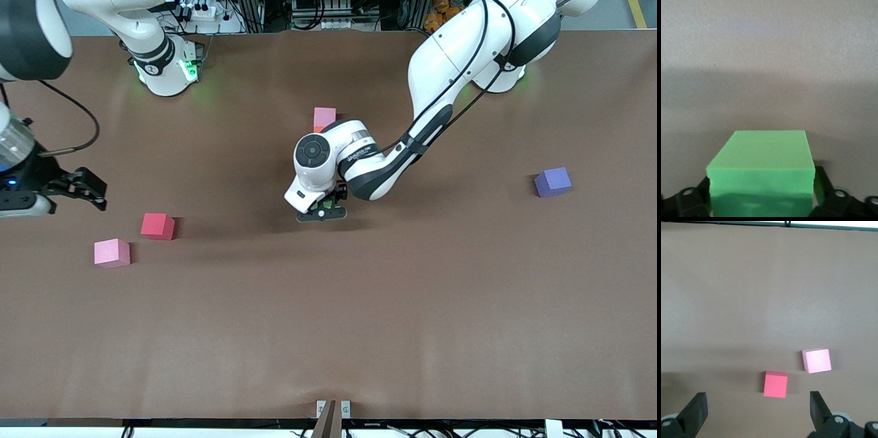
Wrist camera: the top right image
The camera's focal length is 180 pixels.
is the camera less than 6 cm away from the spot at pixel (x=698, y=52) no
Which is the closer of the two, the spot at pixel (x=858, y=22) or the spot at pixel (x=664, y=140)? Closer: the spot at pixel (x=858, y=22)
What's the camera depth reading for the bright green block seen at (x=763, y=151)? That's 11.4 cm.
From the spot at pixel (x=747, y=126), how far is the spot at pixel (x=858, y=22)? The distance is about 11.7 cm.
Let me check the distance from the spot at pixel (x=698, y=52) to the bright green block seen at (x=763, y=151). 9.1 cm or so.
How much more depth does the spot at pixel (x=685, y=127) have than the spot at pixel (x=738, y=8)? Roughly 2.6 cm farther from the camera.
